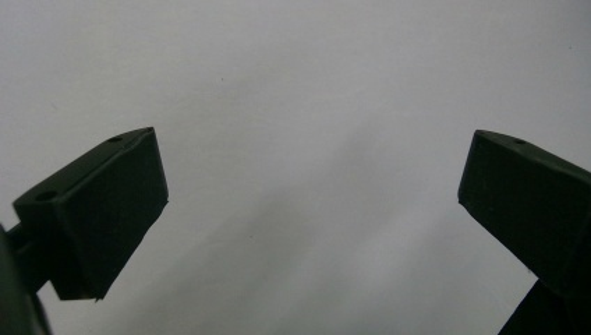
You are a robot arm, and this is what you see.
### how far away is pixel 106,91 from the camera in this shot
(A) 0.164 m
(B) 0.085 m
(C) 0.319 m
A

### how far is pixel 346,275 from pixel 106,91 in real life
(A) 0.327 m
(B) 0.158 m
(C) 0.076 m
B

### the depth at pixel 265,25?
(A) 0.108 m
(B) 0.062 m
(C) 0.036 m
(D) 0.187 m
D

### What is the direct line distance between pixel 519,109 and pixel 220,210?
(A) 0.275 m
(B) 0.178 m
B

